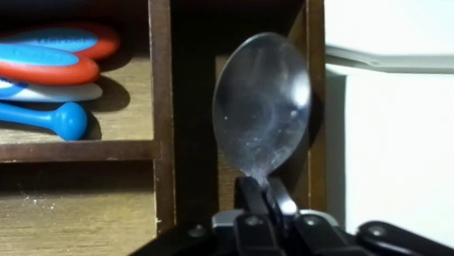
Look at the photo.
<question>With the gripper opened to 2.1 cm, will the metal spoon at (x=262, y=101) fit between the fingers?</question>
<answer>No.</answer>
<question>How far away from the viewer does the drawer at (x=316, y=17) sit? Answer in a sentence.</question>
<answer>It's 17.7 cm away.</answer>
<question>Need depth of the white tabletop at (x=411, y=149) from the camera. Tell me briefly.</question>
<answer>Roughly 23.6 cm.</answer>
